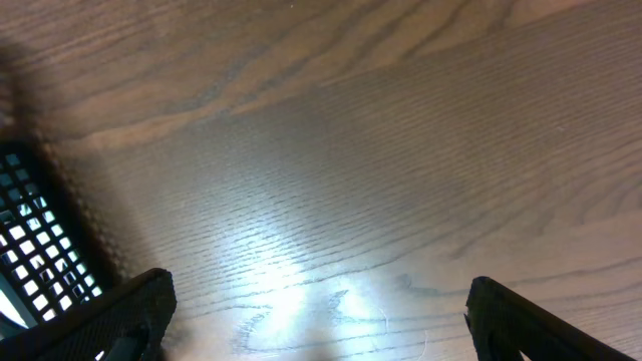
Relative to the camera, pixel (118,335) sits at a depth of 7 centimetres.
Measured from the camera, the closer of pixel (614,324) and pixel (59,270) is pixel (59,270).
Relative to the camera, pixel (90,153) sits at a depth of 27 centimetres.
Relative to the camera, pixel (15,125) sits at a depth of 26 centimetres.
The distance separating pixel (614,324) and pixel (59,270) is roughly 49 centimetres.
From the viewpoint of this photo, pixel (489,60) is 25 centimetres away.
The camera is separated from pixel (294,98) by 25 centimetres.
